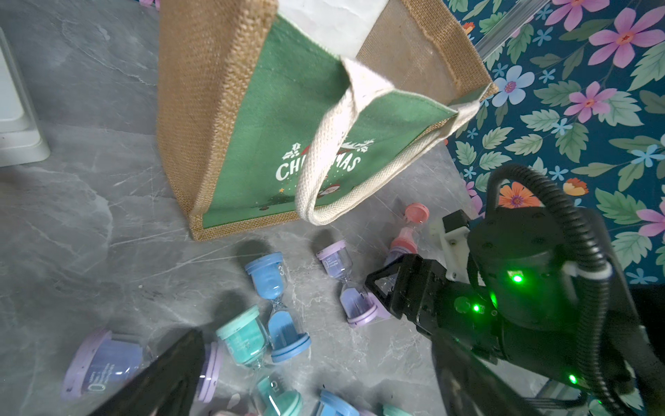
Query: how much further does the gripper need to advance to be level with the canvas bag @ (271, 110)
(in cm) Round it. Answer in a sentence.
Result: The forward distance from the fingertips along the tool axis to the canvas bag @ (271, 110) is 8 cm.
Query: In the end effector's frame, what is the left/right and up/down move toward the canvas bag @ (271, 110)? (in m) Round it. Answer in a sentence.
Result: The in-plane displacement from the gripper axis to the canvas bag @ (271, 110) amounts to 0.03 m left and 0.07 m up.
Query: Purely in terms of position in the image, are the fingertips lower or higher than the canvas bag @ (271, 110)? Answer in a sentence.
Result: In the image, the fingertips appear lower than the canvas bag @ (271, 110).
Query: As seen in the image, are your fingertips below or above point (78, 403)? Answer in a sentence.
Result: The fingertips appear above point (78, 403) in the image.
